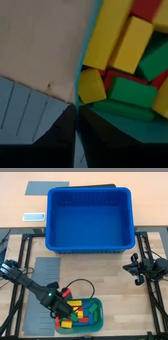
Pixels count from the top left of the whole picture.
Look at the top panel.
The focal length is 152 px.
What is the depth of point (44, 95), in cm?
26.3
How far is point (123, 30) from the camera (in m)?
0.191
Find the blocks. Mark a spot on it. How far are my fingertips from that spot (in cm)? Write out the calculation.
Where the fingertips would meet: pixel (77, 111), depth ≈ 11.0 cm
Blocks: pixel (136, 60), depth ≈ 19.8 cm
Ahead = object depth - fingertip depth = 19.8 - 11.0 = 8.8 cm
Right of the fingertips ≈ 8.7 cm
Down from the fingertips ≈ -5.1 cm
Total distance = √(ahead² + right² + down²) = √(8.8² + 8.7² + (-5.1)²) = 13.4 cm
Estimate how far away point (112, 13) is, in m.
0.181
